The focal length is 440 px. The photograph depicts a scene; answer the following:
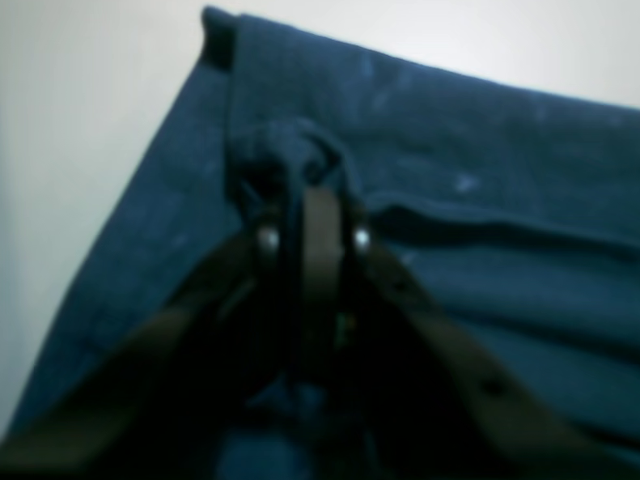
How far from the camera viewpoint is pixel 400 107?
0.424 ft

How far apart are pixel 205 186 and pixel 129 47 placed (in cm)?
5.9

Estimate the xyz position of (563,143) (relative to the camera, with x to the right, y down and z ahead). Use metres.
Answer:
(0.069, -0.027, 0.127)

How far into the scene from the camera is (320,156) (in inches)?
4.90

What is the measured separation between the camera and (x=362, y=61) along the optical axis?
131mm

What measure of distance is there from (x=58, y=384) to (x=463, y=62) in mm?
147

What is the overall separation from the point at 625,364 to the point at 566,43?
3.72 inches

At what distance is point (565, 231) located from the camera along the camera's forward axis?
12.1 cm

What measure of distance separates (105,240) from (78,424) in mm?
80

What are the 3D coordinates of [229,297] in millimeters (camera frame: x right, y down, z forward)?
(-18, 11, 85)

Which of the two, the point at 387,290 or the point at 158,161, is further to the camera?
the point at 158,161

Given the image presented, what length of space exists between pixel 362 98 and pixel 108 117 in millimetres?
79

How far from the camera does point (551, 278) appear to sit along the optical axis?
0.119 metres

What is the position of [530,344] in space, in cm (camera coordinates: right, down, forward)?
(5.4, 2.7, 11.6)

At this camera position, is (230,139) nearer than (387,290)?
No

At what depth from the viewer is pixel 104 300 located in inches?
4.58

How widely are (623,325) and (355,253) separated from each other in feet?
0.240

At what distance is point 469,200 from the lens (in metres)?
0.125

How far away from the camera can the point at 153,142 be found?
5.19 inches

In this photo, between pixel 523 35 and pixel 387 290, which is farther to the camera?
pixel 523 35

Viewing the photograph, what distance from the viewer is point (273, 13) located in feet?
0.473
